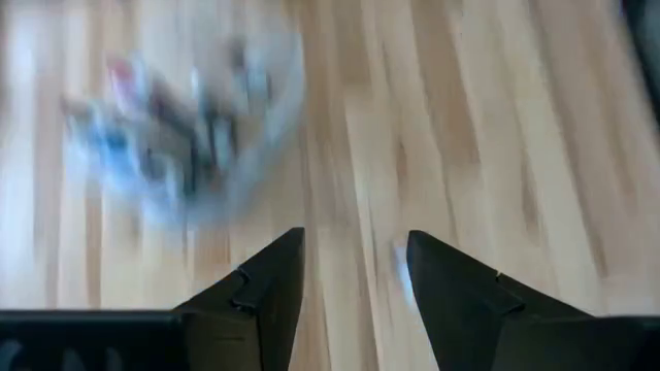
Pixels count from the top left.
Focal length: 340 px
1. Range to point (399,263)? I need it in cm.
32.3
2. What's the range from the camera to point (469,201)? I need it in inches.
13.1
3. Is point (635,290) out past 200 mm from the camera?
Yes.
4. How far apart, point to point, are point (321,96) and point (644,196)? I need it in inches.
13.4
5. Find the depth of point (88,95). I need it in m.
0.380
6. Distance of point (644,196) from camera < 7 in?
No.
